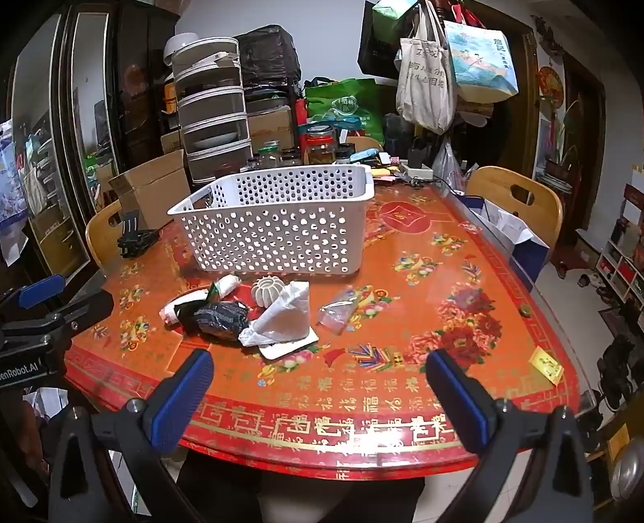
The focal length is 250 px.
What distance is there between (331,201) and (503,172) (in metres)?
0.705

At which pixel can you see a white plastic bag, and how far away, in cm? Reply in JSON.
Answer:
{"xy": [284, 318], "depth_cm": 23.4}

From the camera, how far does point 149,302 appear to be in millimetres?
347

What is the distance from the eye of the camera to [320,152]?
745 mm

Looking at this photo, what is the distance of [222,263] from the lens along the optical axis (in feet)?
1.210

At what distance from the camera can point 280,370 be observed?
0.791 feet

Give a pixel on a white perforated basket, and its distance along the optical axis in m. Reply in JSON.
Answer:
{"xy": [274, 226], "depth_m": 0.307}

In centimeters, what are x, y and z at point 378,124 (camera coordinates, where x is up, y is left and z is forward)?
(70.7, -28.9, 113.1)

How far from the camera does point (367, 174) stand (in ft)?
1.206

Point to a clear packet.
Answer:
(339,309)

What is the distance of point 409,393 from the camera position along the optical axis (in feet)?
0.673

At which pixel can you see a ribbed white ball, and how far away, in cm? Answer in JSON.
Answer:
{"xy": [267, 292], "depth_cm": 29.9}

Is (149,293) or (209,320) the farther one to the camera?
(149,293)

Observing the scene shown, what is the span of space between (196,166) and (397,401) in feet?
2.854

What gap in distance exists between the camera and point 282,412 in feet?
0.657

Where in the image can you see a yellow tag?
(547, 366)

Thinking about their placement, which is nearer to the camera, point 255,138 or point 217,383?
point 217,383

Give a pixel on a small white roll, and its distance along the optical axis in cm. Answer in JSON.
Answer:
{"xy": [229, 285], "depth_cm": 33.2}

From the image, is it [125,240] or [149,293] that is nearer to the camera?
[149,293]

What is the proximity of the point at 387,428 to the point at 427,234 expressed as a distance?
37.0cm

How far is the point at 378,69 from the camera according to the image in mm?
838

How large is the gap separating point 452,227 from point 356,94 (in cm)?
93.8

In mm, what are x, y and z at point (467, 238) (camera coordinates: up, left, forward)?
(50, -289, 437)
